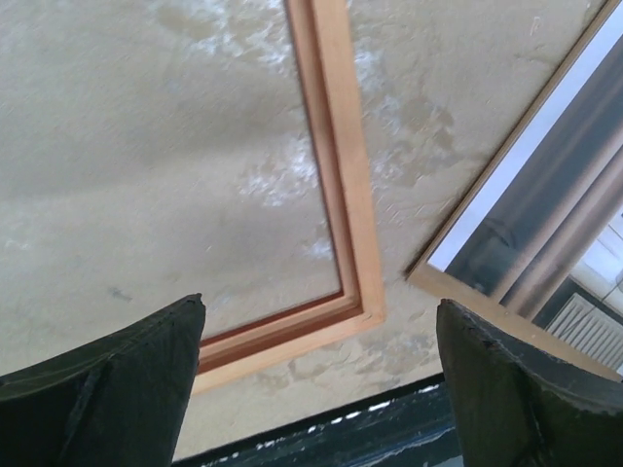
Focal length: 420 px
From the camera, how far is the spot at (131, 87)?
7.1 in

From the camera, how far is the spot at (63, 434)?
2.9 in

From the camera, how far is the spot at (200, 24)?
7.0 in

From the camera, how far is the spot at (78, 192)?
7.6 in

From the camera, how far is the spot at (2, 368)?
8.7 in

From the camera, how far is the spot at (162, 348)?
4.4 in

